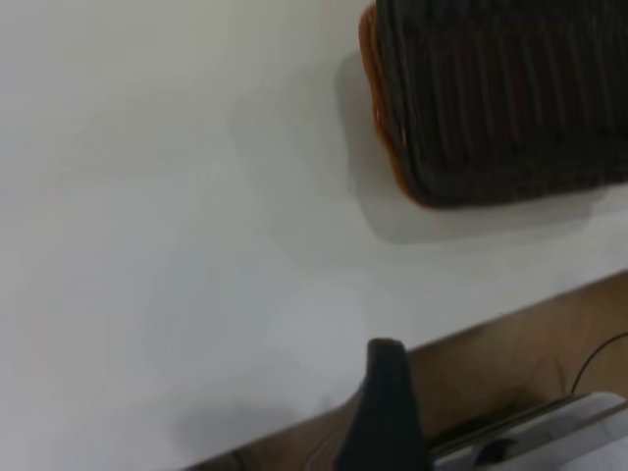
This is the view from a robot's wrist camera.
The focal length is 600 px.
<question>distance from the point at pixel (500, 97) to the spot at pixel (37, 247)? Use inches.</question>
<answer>16.8 inches</answer>
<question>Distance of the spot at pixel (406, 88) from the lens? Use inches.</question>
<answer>19.8 inches</answer>
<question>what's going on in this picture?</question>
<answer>a dark ridged object with an orange-brown edge sits on a white surface, with a dark gripper finger in front and a brown floor beyond the edge.</answer>
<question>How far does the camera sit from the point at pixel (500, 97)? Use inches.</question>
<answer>20.3 inches</answer>
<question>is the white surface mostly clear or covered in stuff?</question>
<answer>it's mostly clear, with just a dark ridged object near one corner.</answer>
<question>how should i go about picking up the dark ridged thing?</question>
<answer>line the gripper up with its edges, close gently, and lift it slowly straight up.</answer>
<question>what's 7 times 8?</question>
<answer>it's 56</answer>
